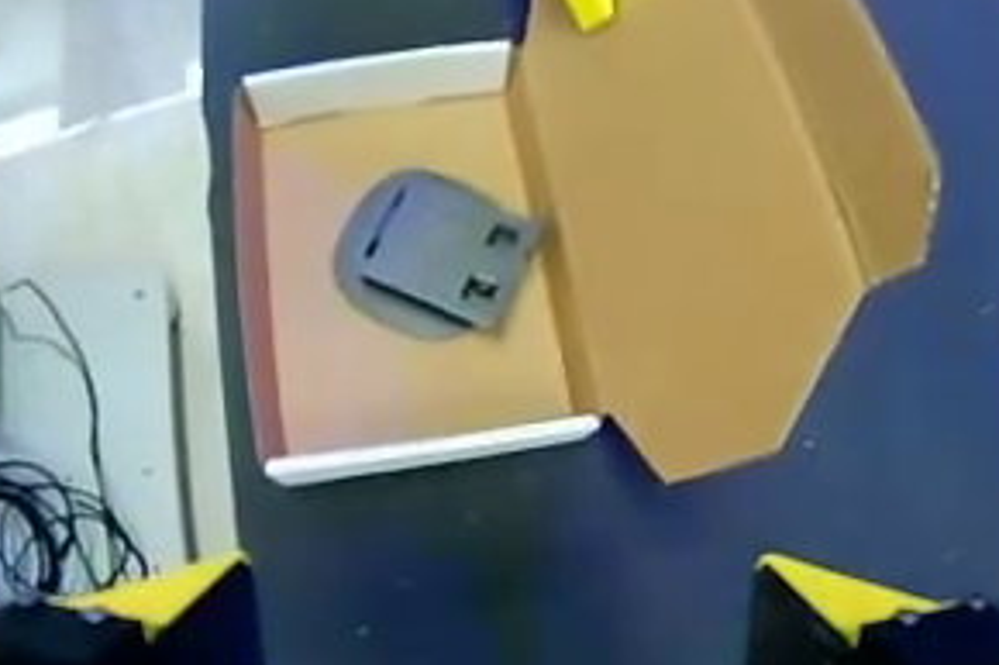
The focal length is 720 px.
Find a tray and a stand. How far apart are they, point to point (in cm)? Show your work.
Tray: at (394, 453), depth ≈ 28.7 cm
Stand: at (439, 246), depth ≈ 34.0 cm
Gap across the image ≈ 8.8 cm
Depth gap = 34.0 - 28.7 = 5.3 cm
Straight-line distance = √(gap across the image² + depth gap²) = √(8.8² + 5.3²) = 10.3 cm
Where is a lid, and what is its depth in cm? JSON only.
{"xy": [721, 146], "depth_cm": 23.0}
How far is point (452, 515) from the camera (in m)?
0.32
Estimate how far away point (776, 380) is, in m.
0.21
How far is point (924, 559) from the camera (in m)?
0.32
